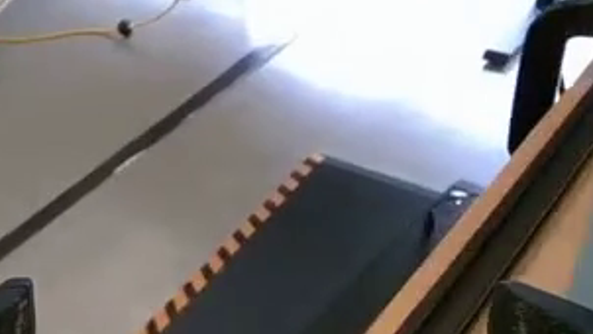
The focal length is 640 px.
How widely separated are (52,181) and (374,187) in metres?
0.921

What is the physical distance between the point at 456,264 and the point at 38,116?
6.606 ft

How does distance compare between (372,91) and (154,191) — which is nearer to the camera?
(154,191)

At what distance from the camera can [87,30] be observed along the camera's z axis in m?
2.532

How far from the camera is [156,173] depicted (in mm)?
1801

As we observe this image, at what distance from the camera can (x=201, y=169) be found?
1.803 metres

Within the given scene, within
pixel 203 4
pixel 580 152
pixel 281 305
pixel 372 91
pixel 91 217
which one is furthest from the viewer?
pixel 203 4

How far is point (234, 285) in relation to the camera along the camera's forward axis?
57.48 inches

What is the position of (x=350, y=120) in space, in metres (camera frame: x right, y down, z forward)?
(0.149, -0.133, 1.922)

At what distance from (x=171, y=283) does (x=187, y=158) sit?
1.559 ft

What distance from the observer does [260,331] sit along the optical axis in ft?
4.450

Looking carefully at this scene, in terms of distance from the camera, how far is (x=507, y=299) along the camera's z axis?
0.350 feet

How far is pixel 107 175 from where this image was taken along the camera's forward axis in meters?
1.806

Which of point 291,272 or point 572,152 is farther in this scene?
point 291,272

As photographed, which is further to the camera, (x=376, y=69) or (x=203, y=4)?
(x=203, y=4)

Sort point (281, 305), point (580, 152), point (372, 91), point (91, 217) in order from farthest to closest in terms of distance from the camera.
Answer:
point (372, 91), point (91, 217), point (281, 305), point (580, 152)

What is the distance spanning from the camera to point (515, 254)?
32.8 centimetres

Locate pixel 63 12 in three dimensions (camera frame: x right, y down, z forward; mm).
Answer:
(-1017, -674, 2684)

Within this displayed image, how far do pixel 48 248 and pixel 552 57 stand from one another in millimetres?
1418

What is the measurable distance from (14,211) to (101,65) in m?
0.774

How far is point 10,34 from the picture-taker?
2.572m

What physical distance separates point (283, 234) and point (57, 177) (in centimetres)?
72.7

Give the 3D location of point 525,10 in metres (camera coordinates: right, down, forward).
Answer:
(0.759, -0.526, 2.310)
